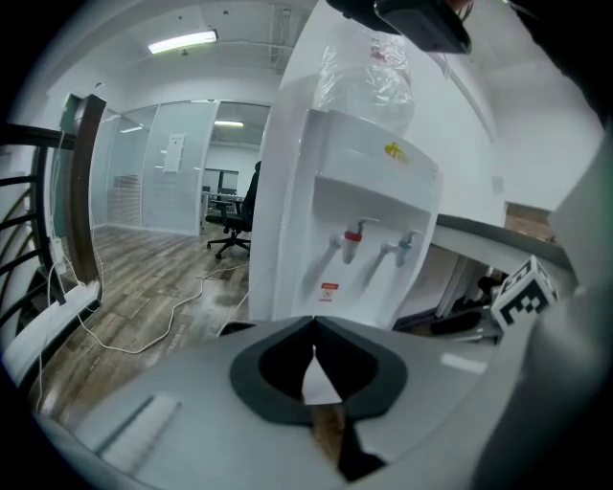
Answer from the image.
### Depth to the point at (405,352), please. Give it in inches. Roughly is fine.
2 in

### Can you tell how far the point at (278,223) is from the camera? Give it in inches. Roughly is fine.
18 in

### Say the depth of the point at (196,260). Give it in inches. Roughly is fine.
48 in

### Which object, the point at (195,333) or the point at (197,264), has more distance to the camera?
the point at (197,264)

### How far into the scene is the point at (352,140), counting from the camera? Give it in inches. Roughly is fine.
7 in

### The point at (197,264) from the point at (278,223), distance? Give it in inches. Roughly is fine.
48 in

